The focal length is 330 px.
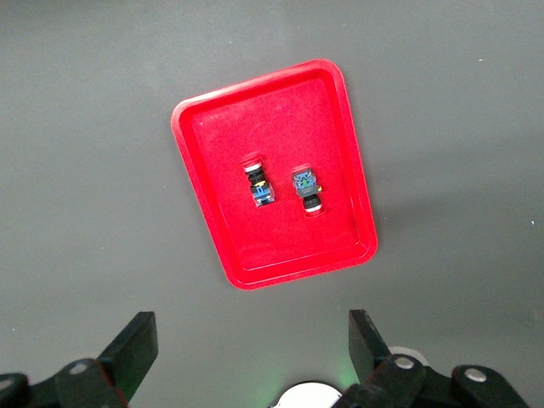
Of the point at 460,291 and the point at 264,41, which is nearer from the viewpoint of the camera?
the point at 264,41

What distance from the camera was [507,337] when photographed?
0.63 metres

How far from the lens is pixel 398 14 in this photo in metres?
0.47

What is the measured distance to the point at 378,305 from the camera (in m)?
0.62

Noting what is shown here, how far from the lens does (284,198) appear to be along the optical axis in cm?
55.8

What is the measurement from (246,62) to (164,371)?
2.023 ft

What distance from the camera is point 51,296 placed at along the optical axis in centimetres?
62.9

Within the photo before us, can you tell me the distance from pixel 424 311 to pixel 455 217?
0.19m

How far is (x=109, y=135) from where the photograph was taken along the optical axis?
1.741 feet

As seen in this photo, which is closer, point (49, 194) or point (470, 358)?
point (49, 194)

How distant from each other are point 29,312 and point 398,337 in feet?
2.38

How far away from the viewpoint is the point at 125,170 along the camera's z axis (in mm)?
549

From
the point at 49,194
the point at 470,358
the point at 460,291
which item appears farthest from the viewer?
the point at 470,358

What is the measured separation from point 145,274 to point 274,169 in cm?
30.9

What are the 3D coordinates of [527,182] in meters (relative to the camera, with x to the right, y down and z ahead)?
(0.417, -0.042, 0.538)

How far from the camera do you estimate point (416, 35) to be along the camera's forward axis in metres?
0.47

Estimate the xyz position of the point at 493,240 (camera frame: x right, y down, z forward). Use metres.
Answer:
(0.383, 0.057, 0.571)

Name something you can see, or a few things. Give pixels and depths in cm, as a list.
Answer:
- red tray [222,137]: 52.7 cm
